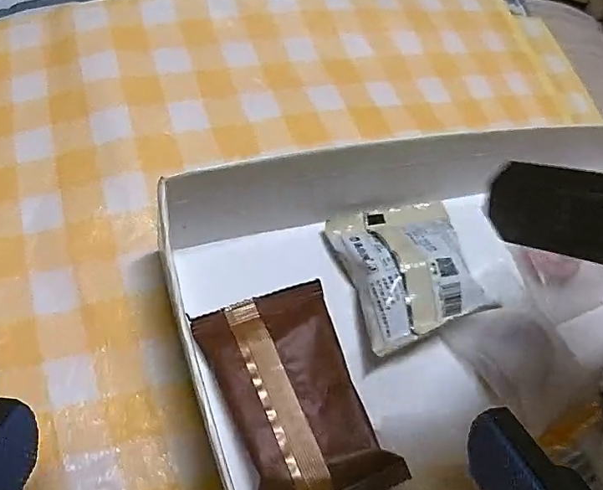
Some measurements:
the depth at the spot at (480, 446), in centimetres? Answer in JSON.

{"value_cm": 10.4}

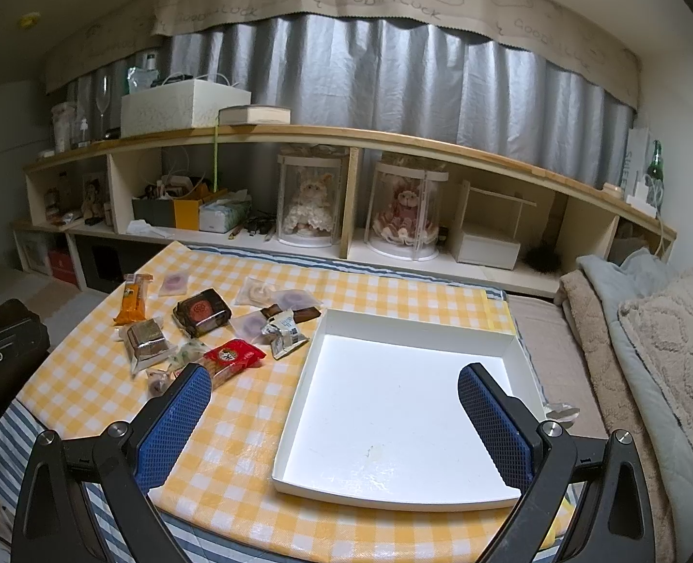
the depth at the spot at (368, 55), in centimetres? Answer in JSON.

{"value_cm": 68.5}

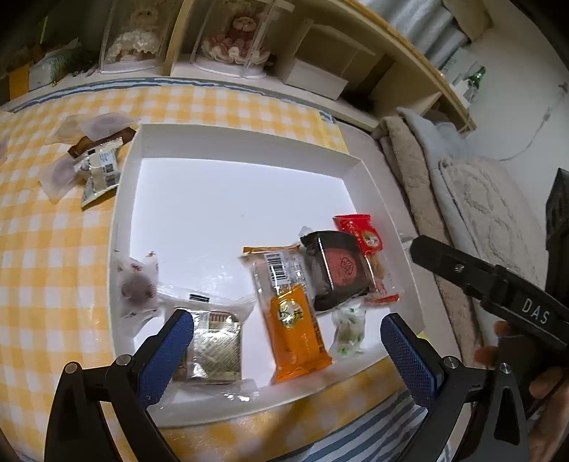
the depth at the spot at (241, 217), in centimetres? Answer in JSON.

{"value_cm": 22.6}

